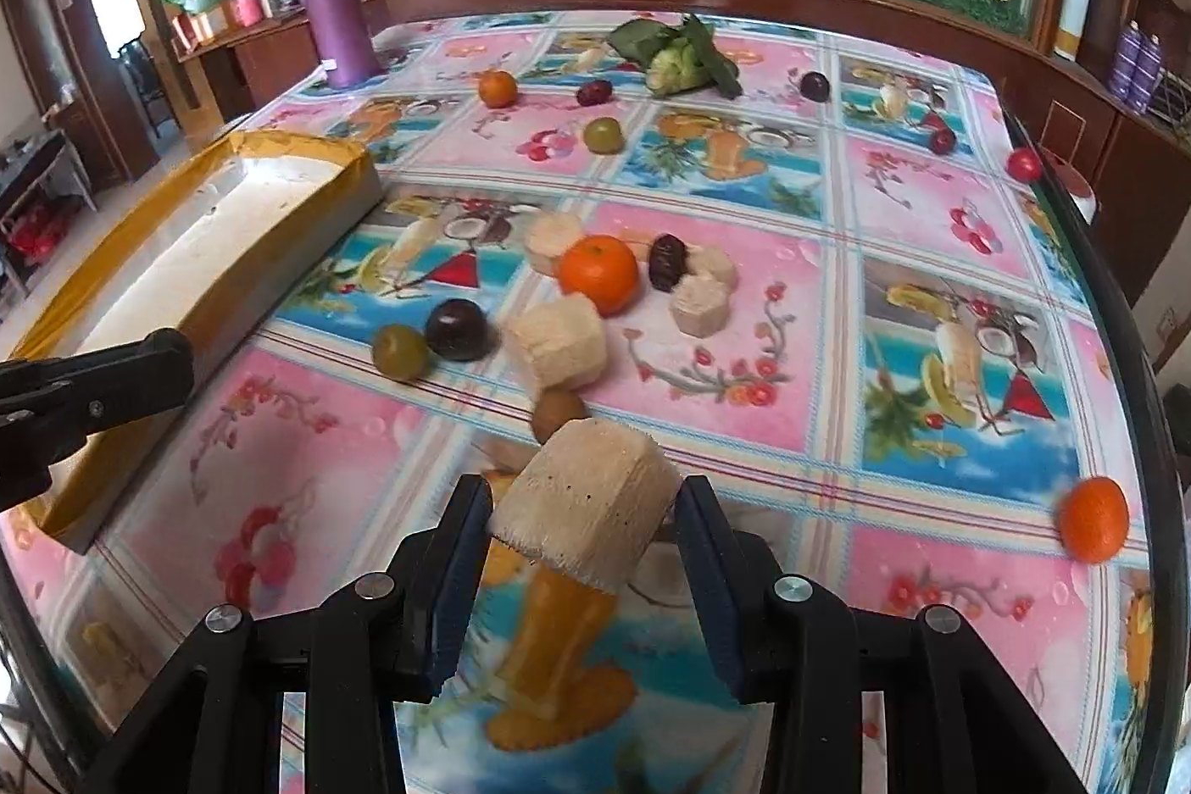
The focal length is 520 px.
Name the side of the green fruit seen at (400, 351) where the orange fruit seen at (598, 267) is, right or left. Right.
Compared with the orange fruit seen at (598, 267), which side edge of the frame is the green fruit seen at (400, 351) closer to, left or right? Left.
